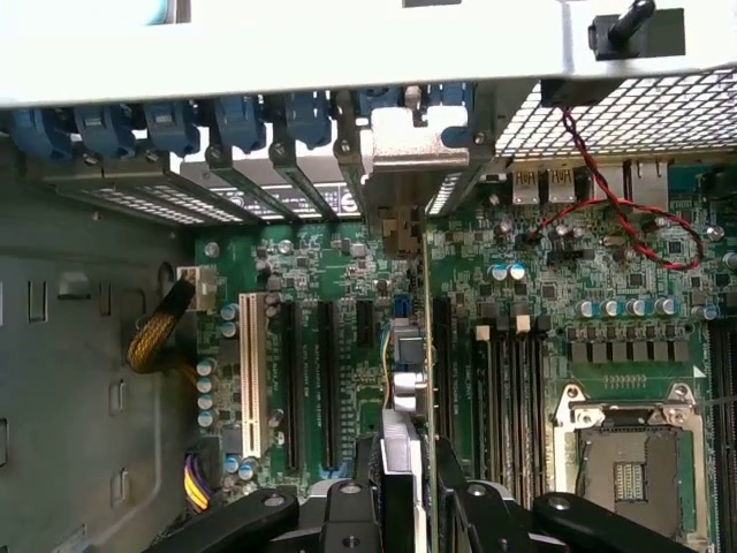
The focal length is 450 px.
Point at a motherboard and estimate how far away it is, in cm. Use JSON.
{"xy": [599, 287], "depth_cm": 24.1}
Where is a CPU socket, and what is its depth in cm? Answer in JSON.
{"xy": [627, 461], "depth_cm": 23.6}
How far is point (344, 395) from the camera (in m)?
0.25
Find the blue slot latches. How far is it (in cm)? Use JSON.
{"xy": [174, 128], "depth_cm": 12.9}
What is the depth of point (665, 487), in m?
0.23
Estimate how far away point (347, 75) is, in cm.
9.8
